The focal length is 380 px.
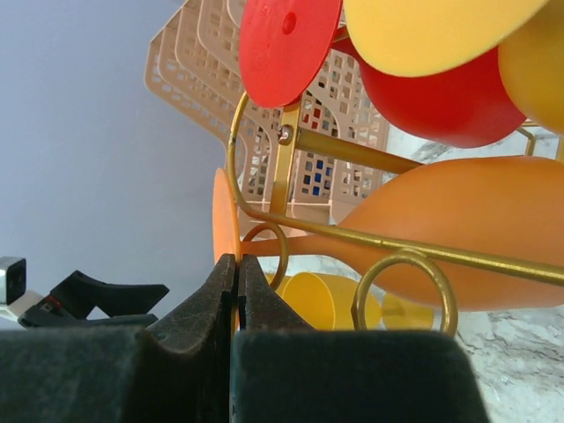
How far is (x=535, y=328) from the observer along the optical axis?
37.8cm

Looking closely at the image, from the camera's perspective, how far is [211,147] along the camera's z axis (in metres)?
0.853

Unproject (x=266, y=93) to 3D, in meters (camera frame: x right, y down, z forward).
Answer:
(-0.007, -0.055, 0.178)

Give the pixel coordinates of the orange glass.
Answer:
[479,229]

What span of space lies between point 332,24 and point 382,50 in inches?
1.33

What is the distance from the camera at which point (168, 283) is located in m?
0.819

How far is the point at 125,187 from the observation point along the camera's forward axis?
0.755 metres

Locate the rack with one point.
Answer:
(286, 176)

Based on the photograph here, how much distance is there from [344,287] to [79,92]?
61.7cm

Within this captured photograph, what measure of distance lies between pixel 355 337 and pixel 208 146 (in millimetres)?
847

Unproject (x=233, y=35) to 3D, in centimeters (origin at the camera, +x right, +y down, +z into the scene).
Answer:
(-6.3, -22.9, 49.5)

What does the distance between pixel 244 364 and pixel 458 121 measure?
0.228 meters

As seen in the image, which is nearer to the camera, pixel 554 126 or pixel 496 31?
pixel 496 31

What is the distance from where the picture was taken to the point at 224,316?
0.281 ft

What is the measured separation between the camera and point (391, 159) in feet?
0.693

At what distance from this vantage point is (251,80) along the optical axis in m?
0.187

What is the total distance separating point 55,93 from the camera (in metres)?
0.672

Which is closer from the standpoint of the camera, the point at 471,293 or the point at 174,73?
the point at 471,293

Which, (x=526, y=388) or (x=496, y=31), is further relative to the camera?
(x=526, y=388)
